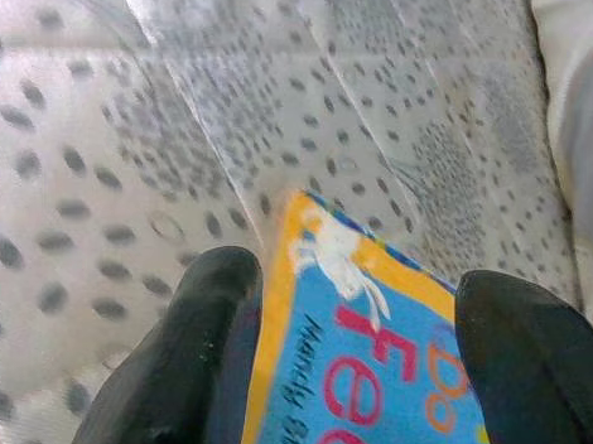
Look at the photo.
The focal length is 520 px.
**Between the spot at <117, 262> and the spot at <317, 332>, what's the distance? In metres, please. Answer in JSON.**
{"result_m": 0.073}

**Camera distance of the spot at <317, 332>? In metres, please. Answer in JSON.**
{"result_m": 0.185}

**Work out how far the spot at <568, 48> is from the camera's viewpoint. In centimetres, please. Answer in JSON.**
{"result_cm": 41.8}

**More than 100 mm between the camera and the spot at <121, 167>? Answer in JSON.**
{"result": true}

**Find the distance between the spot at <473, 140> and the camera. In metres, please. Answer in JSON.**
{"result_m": 0.326}

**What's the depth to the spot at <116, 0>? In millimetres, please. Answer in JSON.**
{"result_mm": 198}

